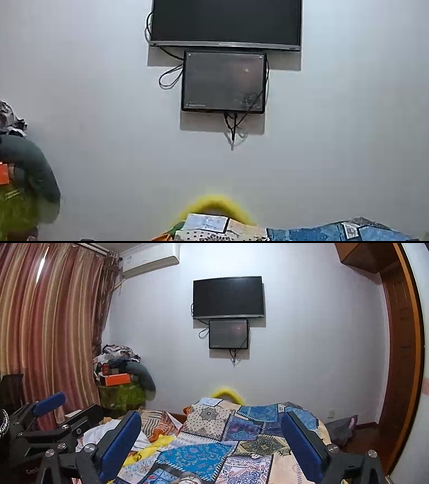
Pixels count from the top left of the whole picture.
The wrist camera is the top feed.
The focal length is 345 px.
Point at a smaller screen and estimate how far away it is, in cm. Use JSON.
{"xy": [224, 81], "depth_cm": 159.7}
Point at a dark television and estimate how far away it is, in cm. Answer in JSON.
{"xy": [226, 4], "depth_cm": 157.1}
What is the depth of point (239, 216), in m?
1.738
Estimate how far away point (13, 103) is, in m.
1.605
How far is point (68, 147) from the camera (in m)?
1.651
